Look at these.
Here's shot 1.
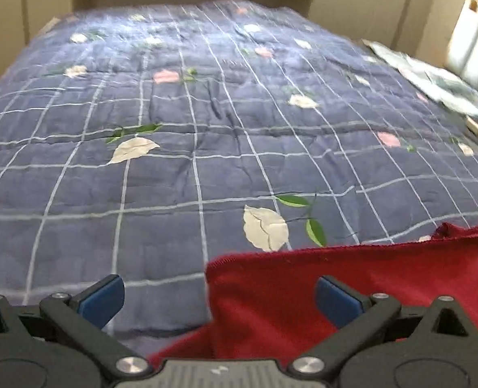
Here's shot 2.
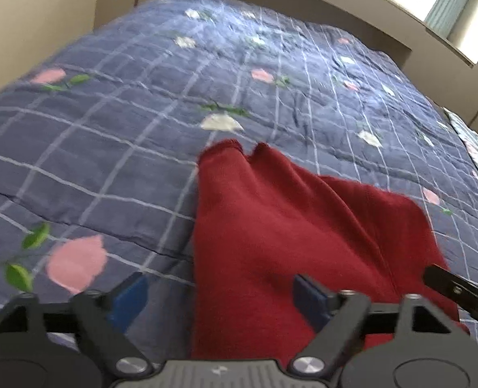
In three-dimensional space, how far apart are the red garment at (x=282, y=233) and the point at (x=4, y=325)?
Just about 17.2 cm.
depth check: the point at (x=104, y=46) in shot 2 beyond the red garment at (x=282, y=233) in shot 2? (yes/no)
Yes
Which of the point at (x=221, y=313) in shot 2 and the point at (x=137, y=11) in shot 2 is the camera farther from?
I think the point at (x=137, y=11) in shot 2.
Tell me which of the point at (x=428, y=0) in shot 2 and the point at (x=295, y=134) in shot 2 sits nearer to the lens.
The point at (x=295, y=134) in shot 2 is closer to the camera.
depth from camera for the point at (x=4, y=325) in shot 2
6.5 cm, roughly.
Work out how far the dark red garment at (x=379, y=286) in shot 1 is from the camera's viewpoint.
It's about 19.8 cm away.
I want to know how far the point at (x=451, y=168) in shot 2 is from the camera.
Depth: 55.3 cm.
